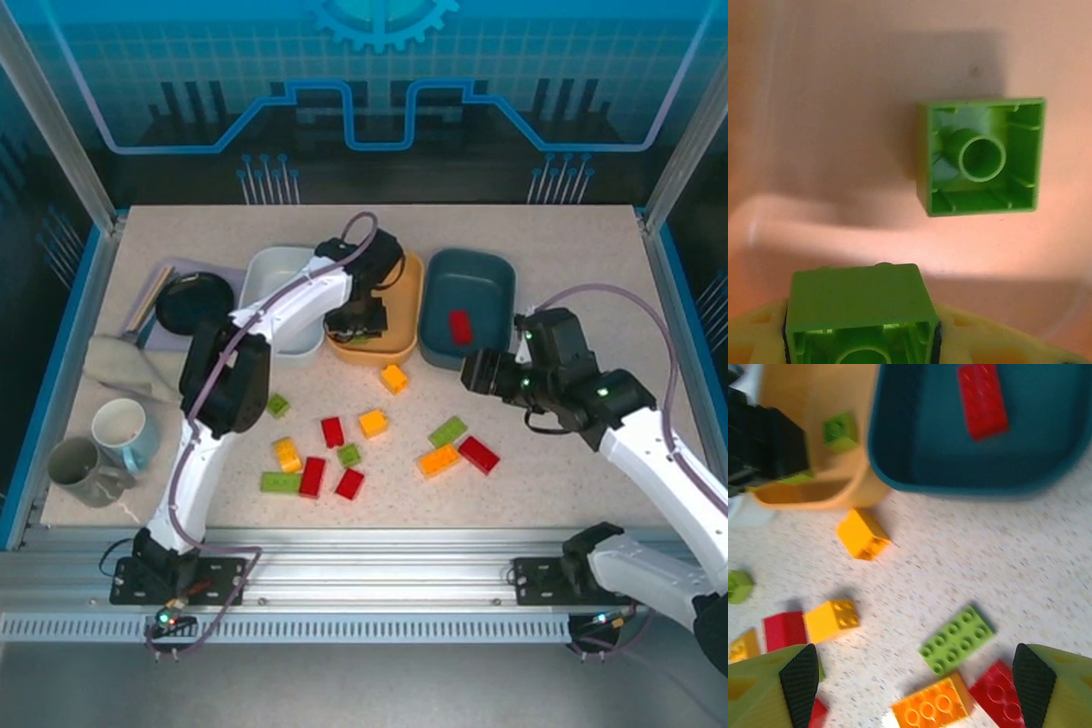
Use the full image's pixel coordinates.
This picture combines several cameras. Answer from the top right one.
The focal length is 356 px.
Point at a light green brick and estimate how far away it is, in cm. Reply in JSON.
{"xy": [861, 334], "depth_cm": 8.1}
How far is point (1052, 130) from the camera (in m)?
0.118
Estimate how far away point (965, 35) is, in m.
0.110
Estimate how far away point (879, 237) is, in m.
0.127
